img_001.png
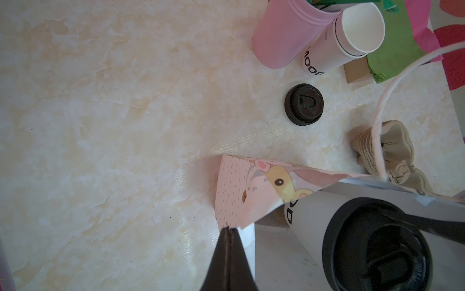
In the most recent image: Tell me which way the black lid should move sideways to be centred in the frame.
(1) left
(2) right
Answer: (1) left
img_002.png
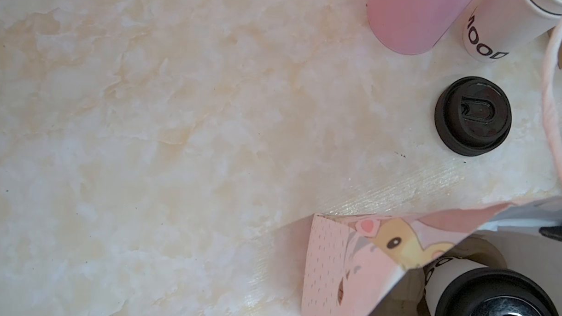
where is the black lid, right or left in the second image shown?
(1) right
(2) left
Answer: (1) right
